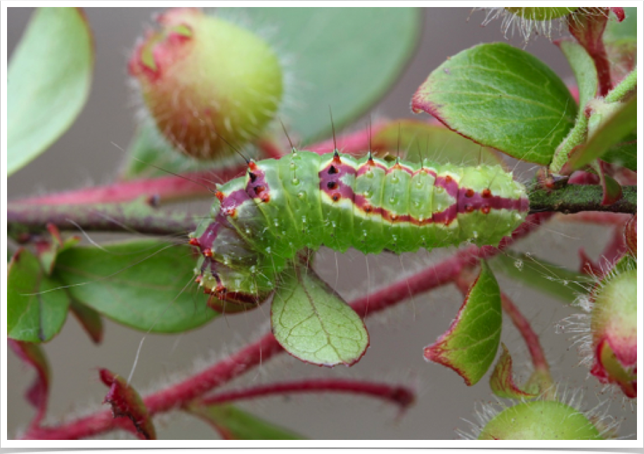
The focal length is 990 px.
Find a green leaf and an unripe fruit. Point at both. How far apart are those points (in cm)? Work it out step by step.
Green leaf: at (337, 60), depth ≈ 8.6 cm
Unripe fruit: at (207, 81), depth ≈ 7.0 cm
Offset in the image plane ≈ 1.0 cm
Depth offset = 8.6 - 7.0 = 1.6 cm
Straight-line distance = sqrt(offset in the image plane^2 + depth offset^2) = sqrt(1.0^2 + 1.6^2) = 1.9 cm
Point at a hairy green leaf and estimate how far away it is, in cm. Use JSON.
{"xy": [47, 82], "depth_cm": 7.7}
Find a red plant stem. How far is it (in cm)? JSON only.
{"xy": [273, 348], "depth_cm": 6.7}
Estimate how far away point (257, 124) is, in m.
0.07
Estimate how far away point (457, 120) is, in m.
0.06
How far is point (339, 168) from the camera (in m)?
0.07
